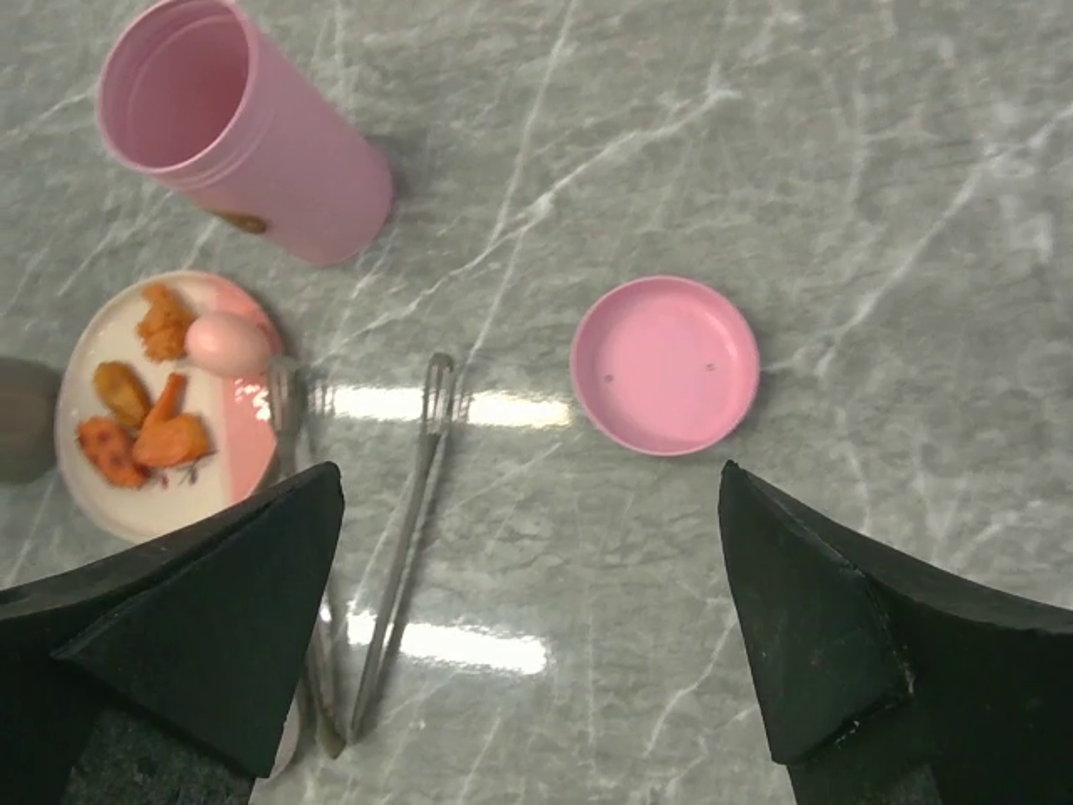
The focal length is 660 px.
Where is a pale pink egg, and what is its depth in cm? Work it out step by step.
Position in the image: (225, 342)
Endpoints: (228, 312), (228, 376)
Size in pixels = 376 - 312 = 64 px
Physical size ≈ 4.5 cm
Distance from the camera = focal length × physical size / size in pixels = 660 × 4.5 / 64 = 46.4 cm
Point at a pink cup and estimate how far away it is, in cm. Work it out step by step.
Position in the image: (207, 109)
Endpoints: (188, 195), (304, 79)
Size in pixels = √((304 - 188)² + (195 - 79)²) = 164 px
Physical size ≈ 9.6 cm
Distance from the camera = focal length × physical size / size in pixels = 660 × 9.6 / 164 = 38.6 cm
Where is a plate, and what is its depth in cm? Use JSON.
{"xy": [188, 495], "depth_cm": 49.1}
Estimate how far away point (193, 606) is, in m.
0.09
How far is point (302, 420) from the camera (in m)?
0.49
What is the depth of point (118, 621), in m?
0.07
